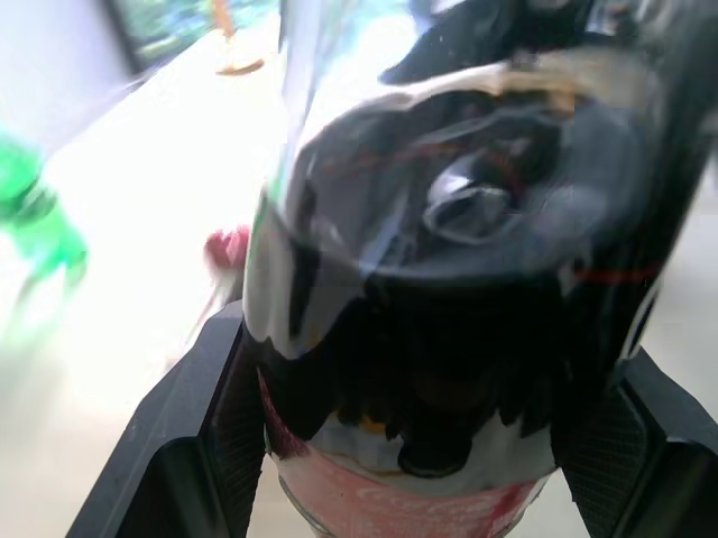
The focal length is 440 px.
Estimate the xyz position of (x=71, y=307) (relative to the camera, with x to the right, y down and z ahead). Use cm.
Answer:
(-26.4, 3.3, 40.1)

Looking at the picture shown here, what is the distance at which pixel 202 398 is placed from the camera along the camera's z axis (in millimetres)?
62

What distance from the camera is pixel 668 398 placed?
6.2 centimetres

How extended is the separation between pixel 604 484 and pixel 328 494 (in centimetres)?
4.1

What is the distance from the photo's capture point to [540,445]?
6.2cm

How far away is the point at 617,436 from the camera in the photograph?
0.207ft

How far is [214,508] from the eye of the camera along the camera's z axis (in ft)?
0.206

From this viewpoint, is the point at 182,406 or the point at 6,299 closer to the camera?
the point at 182,406

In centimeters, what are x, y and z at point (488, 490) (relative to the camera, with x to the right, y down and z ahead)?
(1.9, 3.1, 6.3)

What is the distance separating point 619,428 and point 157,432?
65 mm

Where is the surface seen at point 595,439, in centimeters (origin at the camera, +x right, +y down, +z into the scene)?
(3.6, 2.6, 6.7)

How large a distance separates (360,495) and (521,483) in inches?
0.94

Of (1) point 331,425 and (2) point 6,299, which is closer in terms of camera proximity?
(1) point 331,425

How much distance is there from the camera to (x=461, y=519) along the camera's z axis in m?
0.065

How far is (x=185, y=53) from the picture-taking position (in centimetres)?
72.6

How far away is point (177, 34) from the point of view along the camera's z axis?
0.842 m

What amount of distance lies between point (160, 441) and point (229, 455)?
0.41 inches

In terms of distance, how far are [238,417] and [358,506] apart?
0.074 feet

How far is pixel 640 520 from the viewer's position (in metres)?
0.061

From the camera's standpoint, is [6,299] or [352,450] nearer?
[352,450]
